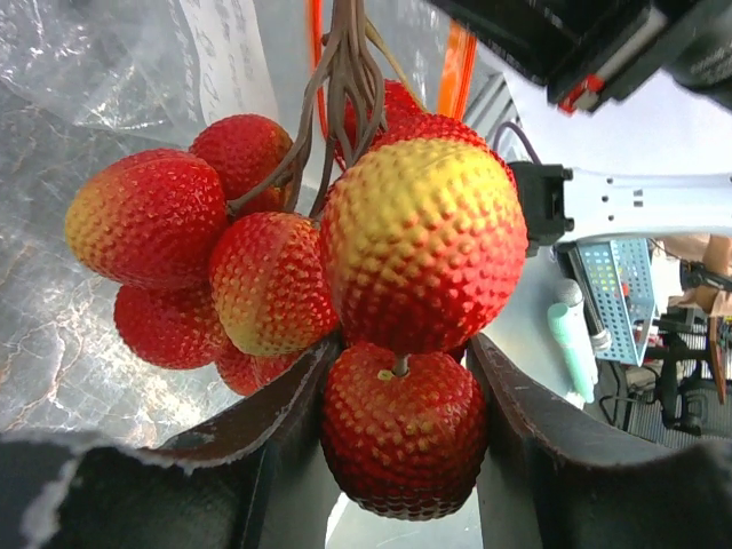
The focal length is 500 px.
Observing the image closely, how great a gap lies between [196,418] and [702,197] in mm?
451

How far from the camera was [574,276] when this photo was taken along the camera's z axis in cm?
86.8

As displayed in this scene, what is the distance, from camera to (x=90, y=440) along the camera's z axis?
35 mm

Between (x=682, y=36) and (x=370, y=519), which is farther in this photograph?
(x=370, y=519)

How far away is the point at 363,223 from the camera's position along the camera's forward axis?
0.09m

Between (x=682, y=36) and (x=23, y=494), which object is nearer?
(x=23, y=494)

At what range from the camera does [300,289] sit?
14.4 centimetres

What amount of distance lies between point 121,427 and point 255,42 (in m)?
0.28

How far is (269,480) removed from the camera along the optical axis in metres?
0.06

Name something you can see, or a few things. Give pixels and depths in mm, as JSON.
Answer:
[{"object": "end fruit", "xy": [405, 435], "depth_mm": 96}]

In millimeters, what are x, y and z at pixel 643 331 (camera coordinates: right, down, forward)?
(567, 116, 958)

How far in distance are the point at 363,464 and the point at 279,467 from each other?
3.5cm

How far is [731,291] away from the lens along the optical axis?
3.699ft

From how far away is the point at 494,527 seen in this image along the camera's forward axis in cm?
8.7

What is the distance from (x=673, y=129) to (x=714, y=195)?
0.27m

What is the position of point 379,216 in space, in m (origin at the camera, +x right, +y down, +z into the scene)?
(0.002, -0.010, 0.085)

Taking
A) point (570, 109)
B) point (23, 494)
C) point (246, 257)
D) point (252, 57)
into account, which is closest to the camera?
point (23, 494)

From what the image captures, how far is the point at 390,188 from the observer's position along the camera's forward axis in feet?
0.28
